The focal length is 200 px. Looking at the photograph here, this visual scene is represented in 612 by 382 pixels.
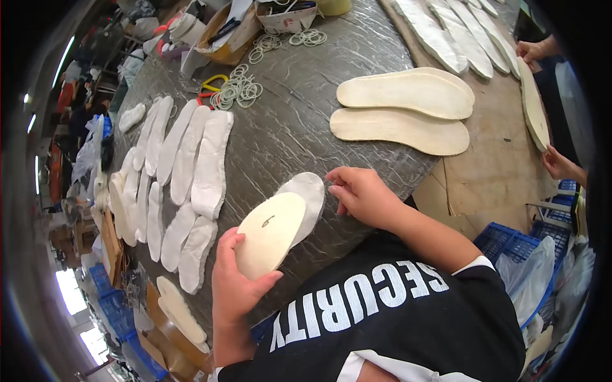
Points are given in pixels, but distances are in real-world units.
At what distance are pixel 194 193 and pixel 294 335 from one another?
0.39 metres

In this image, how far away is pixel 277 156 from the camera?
0.39m

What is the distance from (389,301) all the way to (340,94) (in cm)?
35.2

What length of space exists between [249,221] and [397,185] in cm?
26.4

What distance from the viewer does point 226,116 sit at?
1.346ft

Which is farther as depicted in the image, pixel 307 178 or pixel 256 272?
pixel 307 178

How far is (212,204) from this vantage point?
418 mm

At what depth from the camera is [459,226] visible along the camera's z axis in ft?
2.87

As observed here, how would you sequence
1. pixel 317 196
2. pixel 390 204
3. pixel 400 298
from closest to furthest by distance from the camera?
pixel 400 298, pixel 390 204, pixel 317 196

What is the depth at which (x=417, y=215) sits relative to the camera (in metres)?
0.24

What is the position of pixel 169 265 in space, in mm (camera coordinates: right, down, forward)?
(-417, 200, 505)

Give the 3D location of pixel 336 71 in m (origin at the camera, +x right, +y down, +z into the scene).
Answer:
(0.076, -0.273, 0.332)

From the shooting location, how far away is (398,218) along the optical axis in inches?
9.48

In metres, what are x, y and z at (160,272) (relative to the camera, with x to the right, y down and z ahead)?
(-0.515, 0.255, 0.557)

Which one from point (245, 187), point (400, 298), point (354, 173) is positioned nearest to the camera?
point (400, 298)

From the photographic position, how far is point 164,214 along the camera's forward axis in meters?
0.52

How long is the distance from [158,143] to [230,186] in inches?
13.16

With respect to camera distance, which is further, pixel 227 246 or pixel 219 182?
pixel 219 182

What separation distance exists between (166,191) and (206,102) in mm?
293

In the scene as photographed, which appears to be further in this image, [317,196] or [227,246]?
[317,196]

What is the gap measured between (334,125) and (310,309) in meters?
0.31

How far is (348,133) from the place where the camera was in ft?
1.10

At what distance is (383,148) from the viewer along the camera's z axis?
326mm
